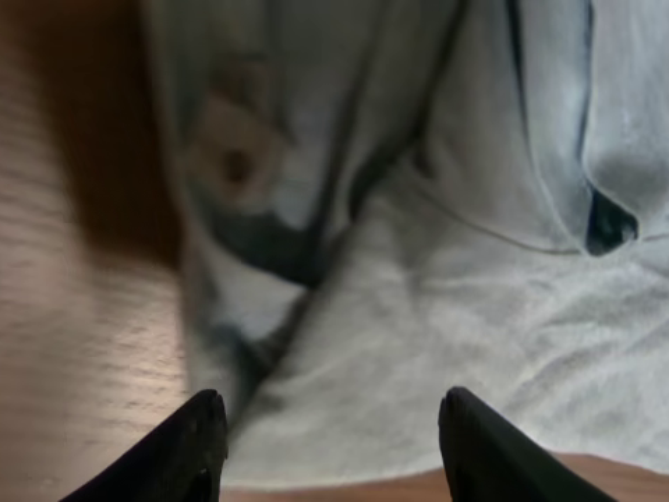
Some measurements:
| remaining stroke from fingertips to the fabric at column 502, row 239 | 2.2 inches. |
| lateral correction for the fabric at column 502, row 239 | Right: 2.1 inches. |
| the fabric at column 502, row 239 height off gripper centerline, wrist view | Up: 0.6 inches. |
